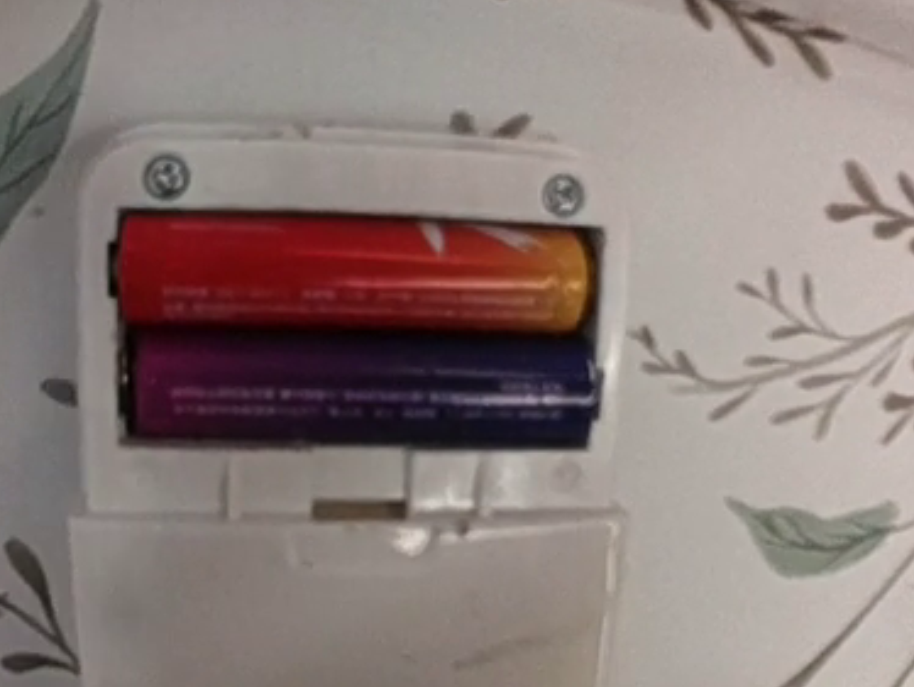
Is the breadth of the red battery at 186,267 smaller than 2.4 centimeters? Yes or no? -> Yes.
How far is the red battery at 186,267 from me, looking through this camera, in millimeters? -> Roughly 75 millimeters from the viewpoint.
